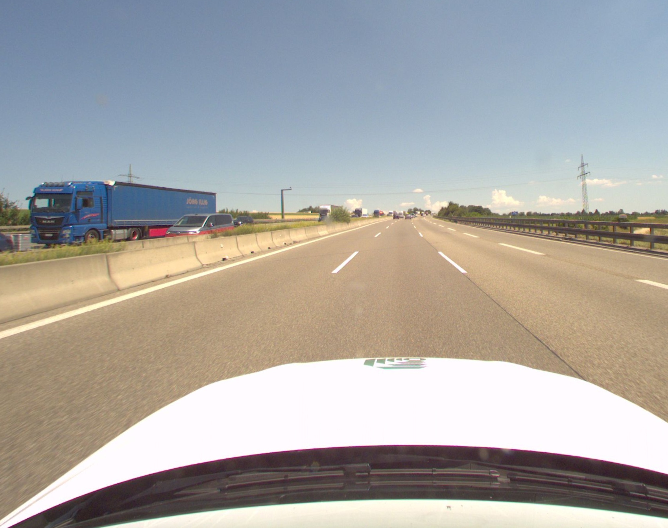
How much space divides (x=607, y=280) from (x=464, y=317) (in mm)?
4814

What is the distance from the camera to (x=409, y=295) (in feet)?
23.9

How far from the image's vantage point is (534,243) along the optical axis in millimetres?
18862

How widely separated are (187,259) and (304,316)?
6939mm

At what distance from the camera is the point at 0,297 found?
6.69 meters

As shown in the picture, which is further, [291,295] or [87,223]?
[87,223]

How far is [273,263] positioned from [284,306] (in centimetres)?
632

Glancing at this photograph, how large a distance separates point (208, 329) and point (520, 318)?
4462 millimetres

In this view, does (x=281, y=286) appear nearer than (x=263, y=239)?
Yes

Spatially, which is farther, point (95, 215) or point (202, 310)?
point (95, 215)

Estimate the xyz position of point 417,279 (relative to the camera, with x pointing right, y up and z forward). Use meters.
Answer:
(2.07, -0.36, 9.17)

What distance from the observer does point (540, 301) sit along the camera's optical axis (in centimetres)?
647

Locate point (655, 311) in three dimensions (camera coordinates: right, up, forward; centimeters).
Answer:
(499, -75, 539)

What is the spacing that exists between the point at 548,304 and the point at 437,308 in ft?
6.25

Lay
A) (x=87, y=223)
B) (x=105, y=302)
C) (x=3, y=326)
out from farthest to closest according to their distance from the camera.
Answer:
1. (x=87, y=223)
2. (x=105, y=302)
3. (x=3, y=326)

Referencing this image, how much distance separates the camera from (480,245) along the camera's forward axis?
18213mm

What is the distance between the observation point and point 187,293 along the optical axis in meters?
8.36

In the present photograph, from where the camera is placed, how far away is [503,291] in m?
7.33

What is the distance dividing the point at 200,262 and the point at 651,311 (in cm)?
1126

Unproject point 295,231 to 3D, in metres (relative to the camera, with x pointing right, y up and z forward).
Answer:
(-2.14, 1.99, 23.27)

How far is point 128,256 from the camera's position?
950cm

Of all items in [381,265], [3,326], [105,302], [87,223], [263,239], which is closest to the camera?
[3,326]

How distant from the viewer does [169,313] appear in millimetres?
6656
